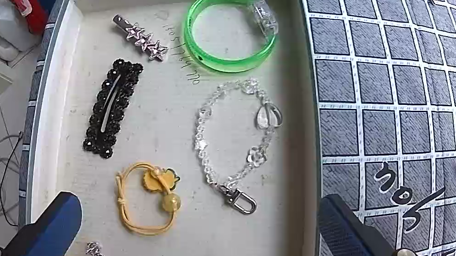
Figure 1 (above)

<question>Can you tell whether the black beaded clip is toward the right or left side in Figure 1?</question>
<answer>left</answer>
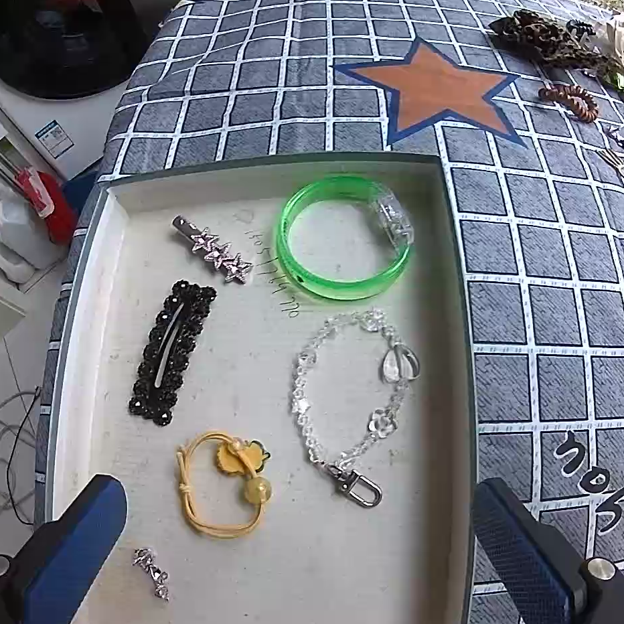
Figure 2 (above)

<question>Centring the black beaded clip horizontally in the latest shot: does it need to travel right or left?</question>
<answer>right</answer>
